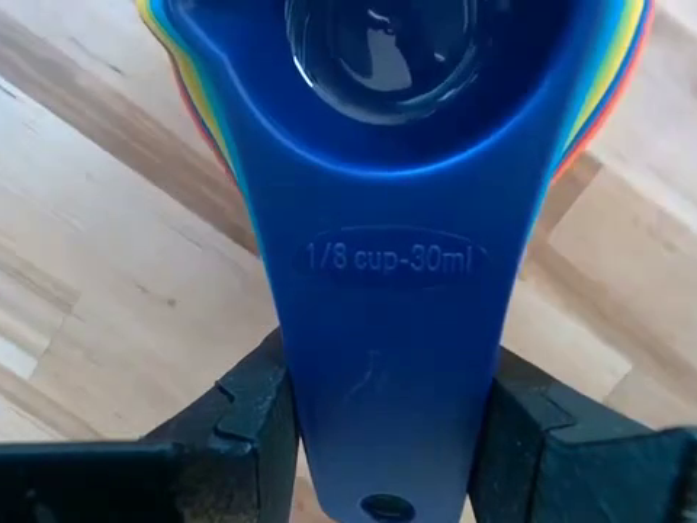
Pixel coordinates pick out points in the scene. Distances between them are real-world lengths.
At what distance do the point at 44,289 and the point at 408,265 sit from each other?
15.0 centimetres

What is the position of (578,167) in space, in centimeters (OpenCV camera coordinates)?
(7.2, -3.0, 15.2)

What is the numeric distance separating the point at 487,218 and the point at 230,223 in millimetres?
109

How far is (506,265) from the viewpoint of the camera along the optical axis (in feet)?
0.222

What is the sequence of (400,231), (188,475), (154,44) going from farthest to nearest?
(154,44), (400,231), (188,475)

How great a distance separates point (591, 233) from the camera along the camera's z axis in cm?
15.4

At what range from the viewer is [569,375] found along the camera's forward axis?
161 millimetres

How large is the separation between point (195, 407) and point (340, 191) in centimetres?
3.7

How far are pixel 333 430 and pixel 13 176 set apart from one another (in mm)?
146

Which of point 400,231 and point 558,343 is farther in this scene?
point 558,343

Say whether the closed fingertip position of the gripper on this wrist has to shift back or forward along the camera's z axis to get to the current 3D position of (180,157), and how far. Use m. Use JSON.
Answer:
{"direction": "forward", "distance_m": 0.045}

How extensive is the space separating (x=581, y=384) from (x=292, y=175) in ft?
0.458

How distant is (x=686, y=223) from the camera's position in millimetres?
153

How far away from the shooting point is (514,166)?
0.062 m

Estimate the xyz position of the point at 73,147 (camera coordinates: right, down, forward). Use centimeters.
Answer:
(-9.3, -3.8, 15.5)

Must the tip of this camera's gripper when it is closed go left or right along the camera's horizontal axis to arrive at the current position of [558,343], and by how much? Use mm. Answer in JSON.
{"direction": "right", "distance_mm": 63}

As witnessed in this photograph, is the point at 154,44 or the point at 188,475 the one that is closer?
the point at 188,475

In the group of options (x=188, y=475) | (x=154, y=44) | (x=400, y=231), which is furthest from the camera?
(x=154, y=44)

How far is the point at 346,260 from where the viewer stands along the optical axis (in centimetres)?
6.9

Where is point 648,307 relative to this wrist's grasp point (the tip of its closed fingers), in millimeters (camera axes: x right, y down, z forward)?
(91, -4, 48)

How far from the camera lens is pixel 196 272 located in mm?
160

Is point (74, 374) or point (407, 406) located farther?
point (74, 374)

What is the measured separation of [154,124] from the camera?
0.153 meters

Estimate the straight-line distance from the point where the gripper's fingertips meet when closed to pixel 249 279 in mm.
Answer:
65

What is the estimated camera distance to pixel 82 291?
0.531 ft

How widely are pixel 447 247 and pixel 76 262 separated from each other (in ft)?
0.471

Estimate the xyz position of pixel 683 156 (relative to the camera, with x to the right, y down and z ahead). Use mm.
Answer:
(104, -33, 150)
